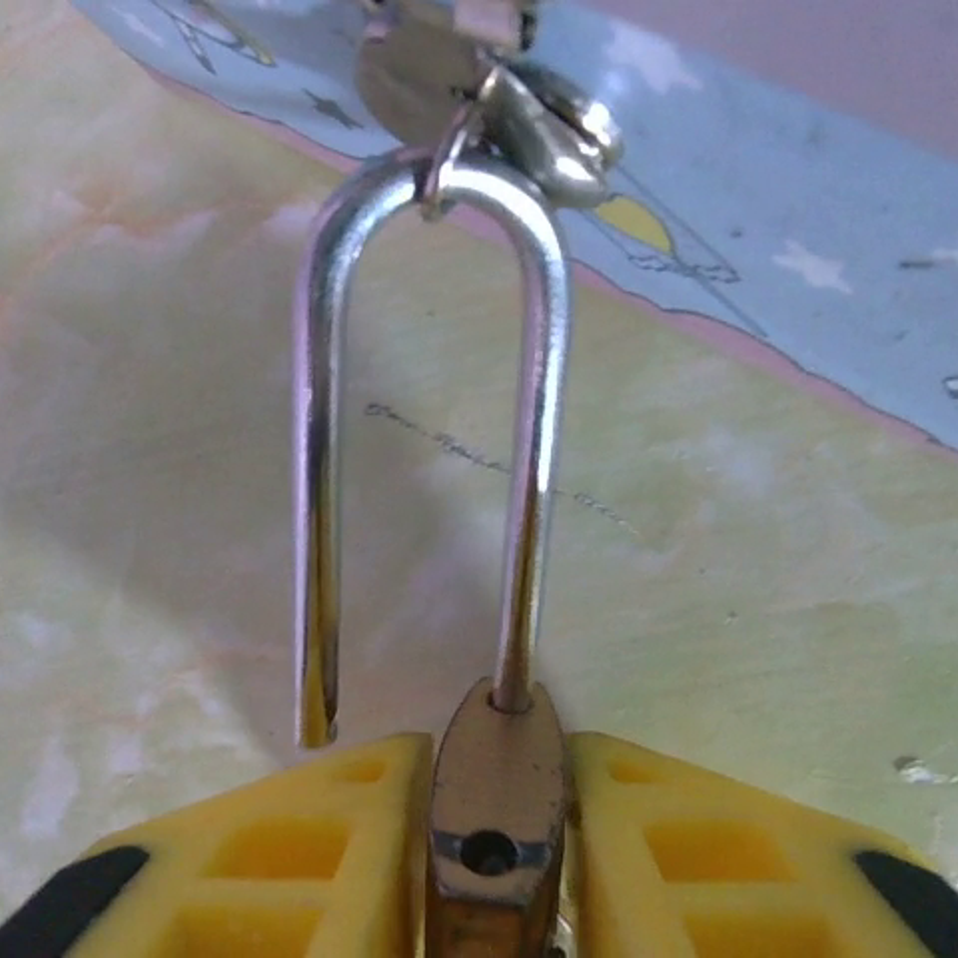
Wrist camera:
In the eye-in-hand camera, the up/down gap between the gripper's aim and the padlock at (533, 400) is forty-three millimetres up.
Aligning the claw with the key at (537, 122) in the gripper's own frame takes three millimetres right and sixty-seven millimetres up.
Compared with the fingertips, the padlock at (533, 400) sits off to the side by three millimetres right.
